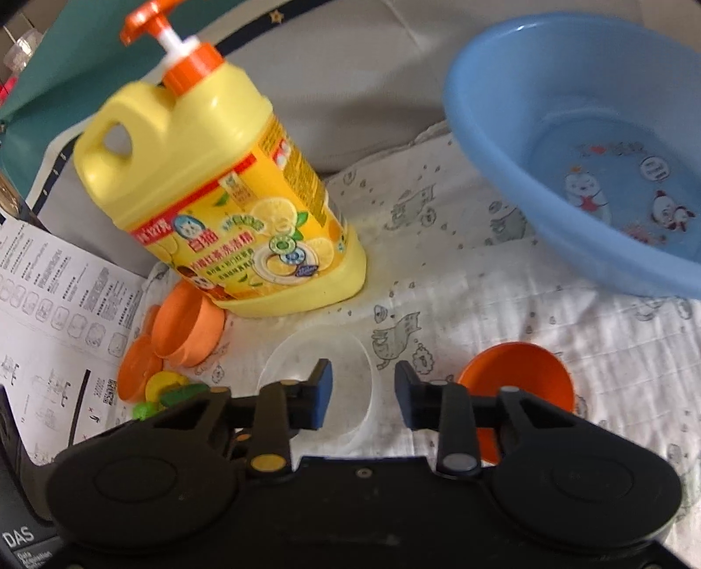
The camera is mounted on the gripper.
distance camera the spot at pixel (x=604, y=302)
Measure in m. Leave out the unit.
0.170
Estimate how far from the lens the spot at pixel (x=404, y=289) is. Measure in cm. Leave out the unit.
24.2
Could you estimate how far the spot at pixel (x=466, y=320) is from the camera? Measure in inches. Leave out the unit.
8.2
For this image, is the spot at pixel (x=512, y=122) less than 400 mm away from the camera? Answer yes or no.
Yes
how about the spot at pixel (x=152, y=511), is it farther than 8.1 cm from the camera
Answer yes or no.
No
